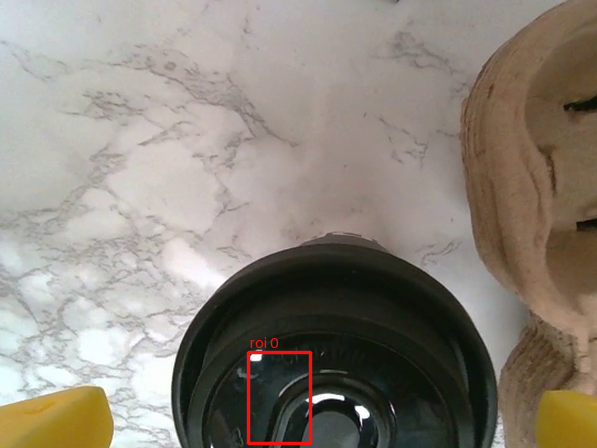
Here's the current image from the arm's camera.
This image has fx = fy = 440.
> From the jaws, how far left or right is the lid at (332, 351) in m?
0.002 to the right
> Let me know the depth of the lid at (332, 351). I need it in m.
0.098
